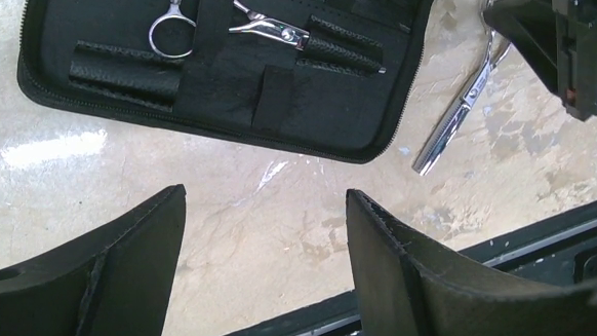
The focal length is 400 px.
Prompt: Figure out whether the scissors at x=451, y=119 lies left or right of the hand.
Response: right

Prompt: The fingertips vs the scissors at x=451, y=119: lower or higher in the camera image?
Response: lower

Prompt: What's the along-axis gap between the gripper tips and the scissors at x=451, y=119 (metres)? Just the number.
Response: 0.121

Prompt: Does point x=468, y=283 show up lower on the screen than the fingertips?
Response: yes

